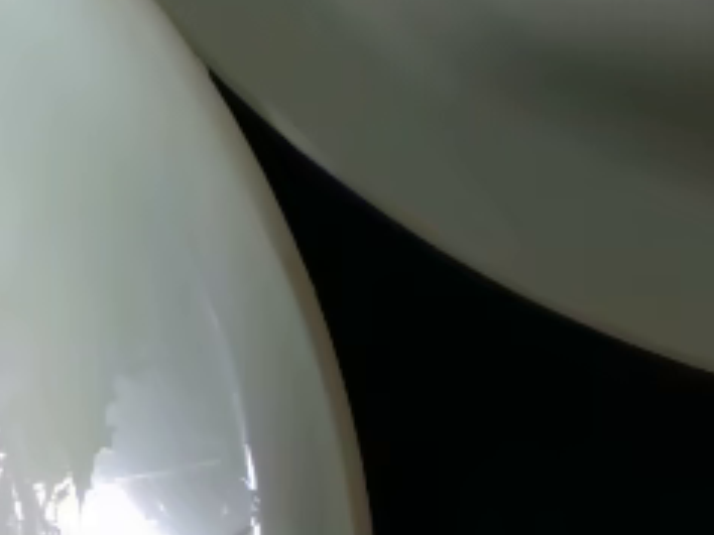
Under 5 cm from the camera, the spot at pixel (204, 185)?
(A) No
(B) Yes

(A)

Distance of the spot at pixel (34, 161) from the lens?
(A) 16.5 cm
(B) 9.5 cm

(B)

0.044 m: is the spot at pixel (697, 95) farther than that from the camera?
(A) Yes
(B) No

(A)

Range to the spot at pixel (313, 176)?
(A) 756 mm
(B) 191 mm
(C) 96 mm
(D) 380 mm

(C)

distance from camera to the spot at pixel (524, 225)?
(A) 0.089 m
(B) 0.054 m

(A)

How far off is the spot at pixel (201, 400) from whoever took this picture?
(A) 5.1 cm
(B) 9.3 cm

(B)

